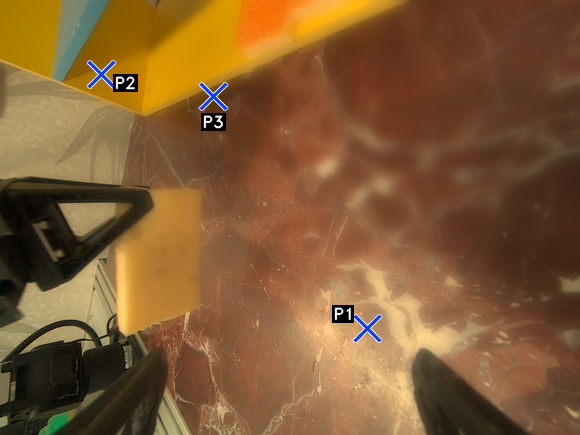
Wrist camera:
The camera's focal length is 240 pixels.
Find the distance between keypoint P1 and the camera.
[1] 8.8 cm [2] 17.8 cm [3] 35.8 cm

2

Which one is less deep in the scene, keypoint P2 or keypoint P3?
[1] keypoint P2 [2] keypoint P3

2

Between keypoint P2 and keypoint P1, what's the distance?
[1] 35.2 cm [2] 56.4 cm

2

